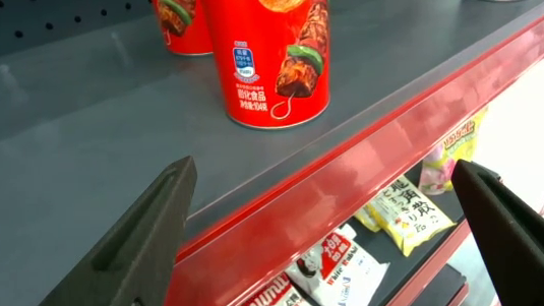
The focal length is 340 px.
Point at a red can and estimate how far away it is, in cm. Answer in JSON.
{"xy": [272, 57], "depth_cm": 16.6}
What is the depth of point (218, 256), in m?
0.148
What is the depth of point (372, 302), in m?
0.554
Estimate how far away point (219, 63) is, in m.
0.184
